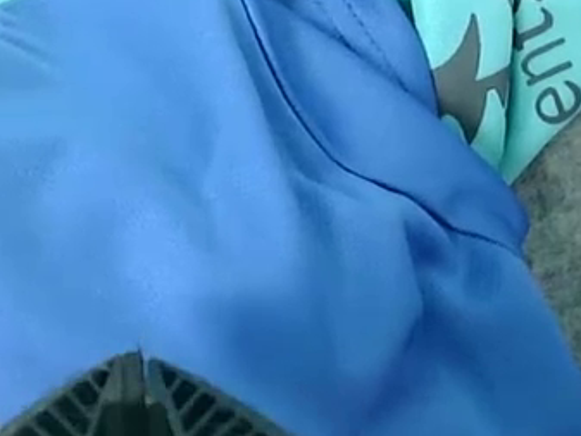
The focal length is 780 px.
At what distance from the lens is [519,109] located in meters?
0.240

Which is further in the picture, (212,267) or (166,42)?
(166,42)

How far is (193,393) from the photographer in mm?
116

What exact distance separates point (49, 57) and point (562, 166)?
159mm

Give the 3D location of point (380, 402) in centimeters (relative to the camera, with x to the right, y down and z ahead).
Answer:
(1.8, 3.8, 16.4)

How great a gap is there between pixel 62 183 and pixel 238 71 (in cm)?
4.9

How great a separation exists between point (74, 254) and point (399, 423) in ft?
0.253

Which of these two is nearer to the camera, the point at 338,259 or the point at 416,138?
the point at 338,259

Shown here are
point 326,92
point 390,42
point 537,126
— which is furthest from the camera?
point 537,126

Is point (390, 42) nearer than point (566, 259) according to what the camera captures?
Yes

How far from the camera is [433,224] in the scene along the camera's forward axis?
18.3 cm

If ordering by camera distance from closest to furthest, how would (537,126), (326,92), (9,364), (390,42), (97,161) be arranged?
(9,364)
(97,161)
(326,92)
(390,42)
(537,126)

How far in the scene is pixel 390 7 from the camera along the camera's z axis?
0.211m

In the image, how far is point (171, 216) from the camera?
169 mm

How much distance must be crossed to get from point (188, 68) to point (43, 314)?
6.8cm

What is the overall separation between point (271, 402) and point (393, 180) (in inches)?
2.46

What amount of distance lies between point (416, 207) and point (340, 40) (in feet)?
0.178

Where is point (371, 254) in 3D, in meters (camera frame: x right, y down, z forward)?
(0.017, 0.008, 0.172)

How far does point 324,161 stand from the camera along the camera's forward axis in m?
0.184

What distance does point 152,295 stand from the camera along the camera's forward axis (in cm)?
15.9

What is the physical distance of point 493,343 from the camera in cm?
17.7

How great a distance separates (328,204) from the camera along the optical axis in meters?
0.176

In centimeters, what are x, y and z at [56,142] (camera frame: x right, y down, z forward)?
(-5.2, -1.7, 16.8)
